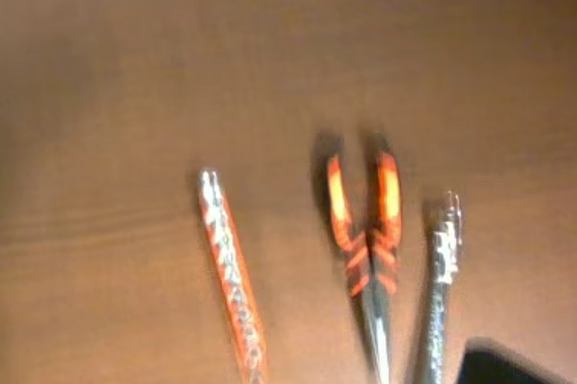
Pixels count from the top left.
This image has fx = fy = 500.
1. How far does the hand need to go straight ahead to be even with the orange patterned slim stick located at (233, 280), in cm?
21.5 centimetres
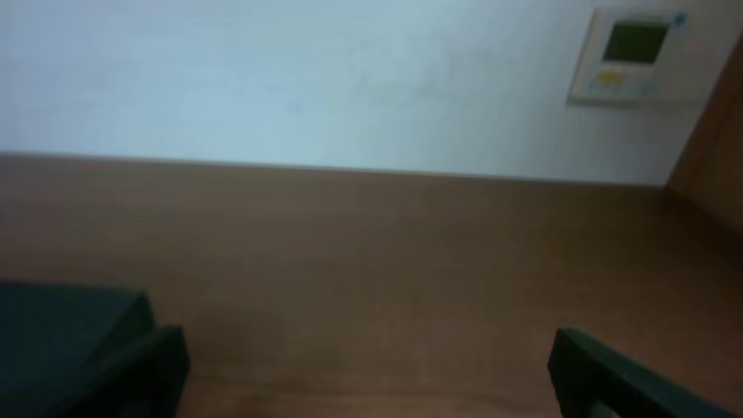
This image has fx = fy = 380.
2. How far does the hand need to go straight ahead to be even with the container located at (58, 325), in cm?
8.7 centimetres
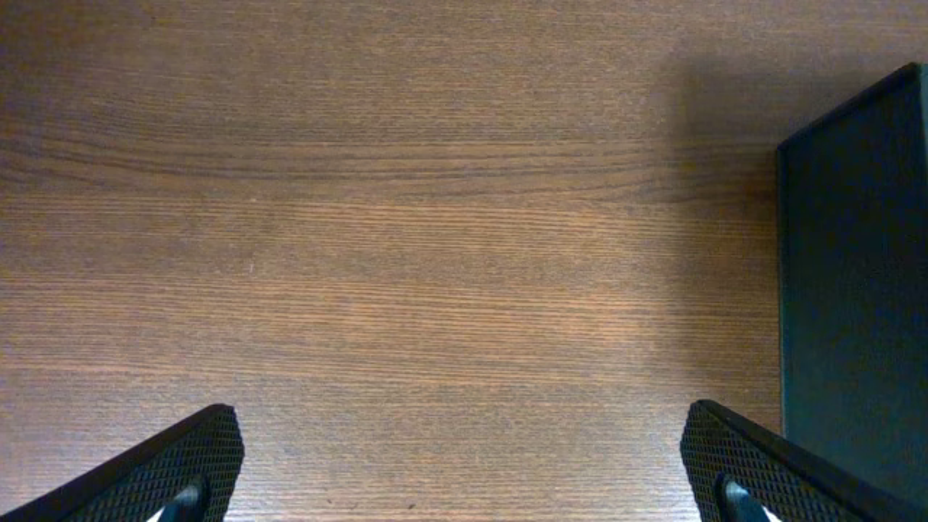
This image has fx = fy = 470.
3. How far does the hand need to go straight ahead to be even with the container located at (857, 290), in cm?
10.6 centimetres
